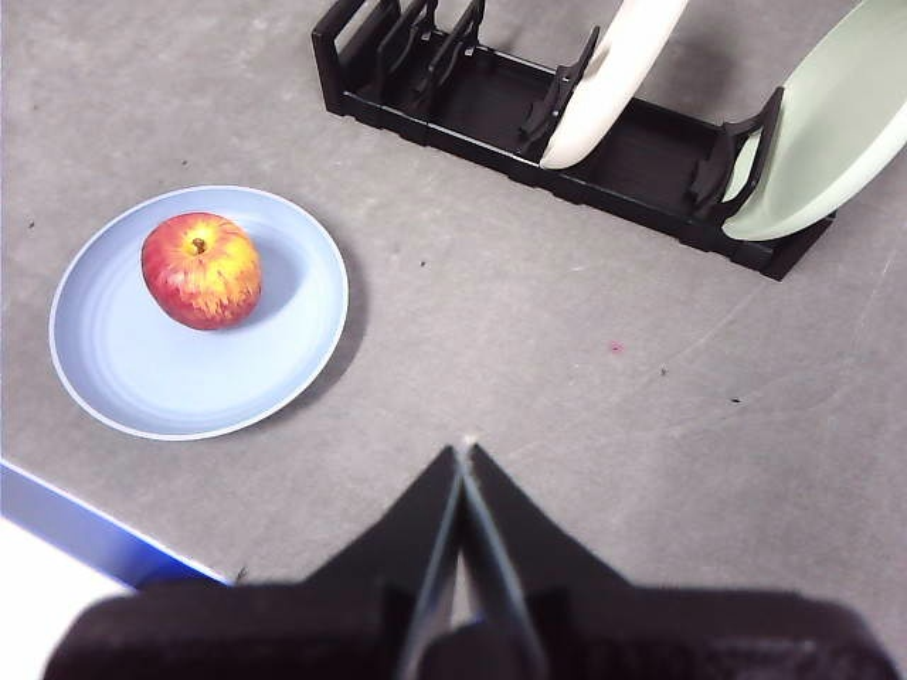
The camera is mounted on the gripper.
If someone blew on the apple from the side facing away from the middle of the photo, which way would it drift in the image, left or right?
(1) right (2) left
1
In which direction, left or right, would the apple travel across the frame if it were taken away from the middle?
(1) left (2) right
1
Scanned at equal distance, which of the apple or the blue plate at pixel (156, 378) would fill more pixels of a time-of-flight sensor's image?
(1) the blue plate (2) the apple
1
